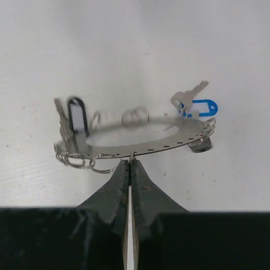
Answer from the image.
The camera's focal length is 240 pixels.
Find the depth of the point at <267, 153>. In inches, please. Reply in plain English.
About 12.0 inches from the camera.
Camera distance of the point at <267, 58> in inches? Reply in plain English.
Maybe 12.2 inches.
The point at <43, 49> is how far from the camera in inches? Reply in plain English.
It's about 11.5 inches away.
From the camera, how far is the point at <235, 179> in inches? Reply in plain English.
The point at <235, 179> sits about 11.8 inches away.
How far is the point at <153, 104> from me, looking through this camera in inches? Reply in plain English.
The camera is 11.7 inches from the point at <153, 104>.
camera to the point at <155, 32> distance pls
In inches, please. Reply in plain English.
11.9 inches from the camera.
Along the viewing direction, how far away is the point at <93, 77> in inches? Reply in plain English.
Estimated at 11.6 inches.
Can you measure the point at <155, 32> to the point at <267, 58> in inches? Reply in plain English.
~5.8 inches
